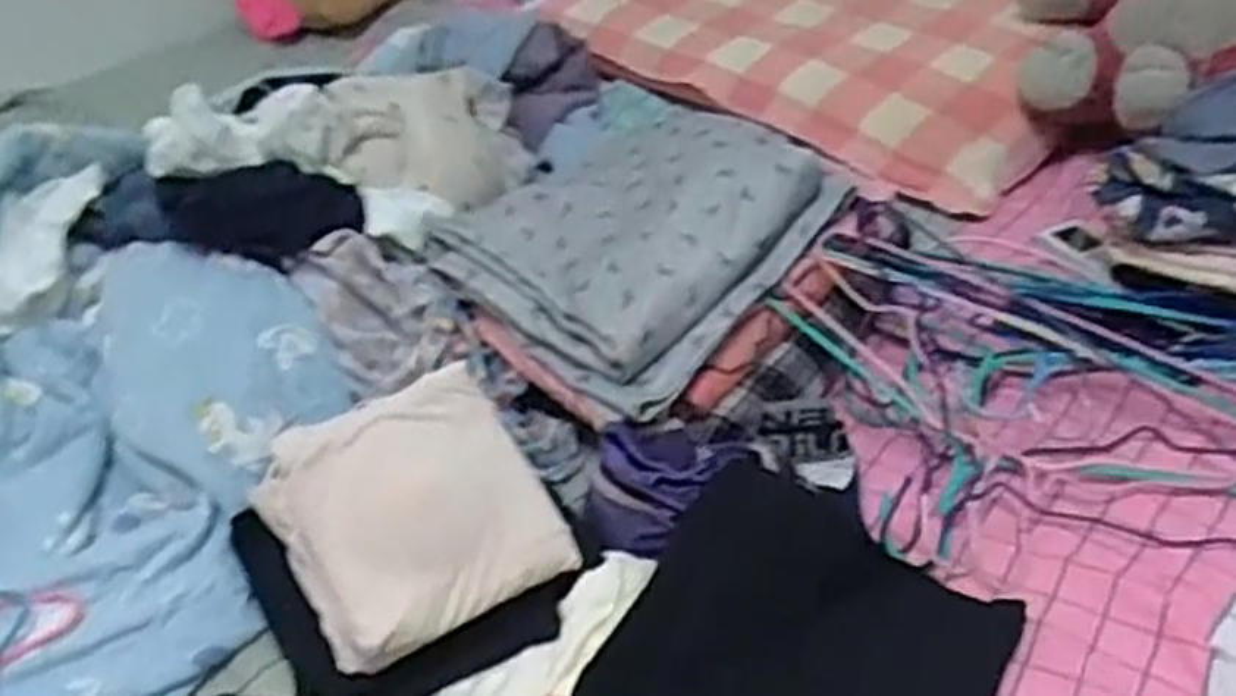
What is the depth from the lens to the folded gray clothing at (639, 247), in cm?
89.4
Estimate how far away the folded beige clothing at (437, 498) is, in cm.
73.0
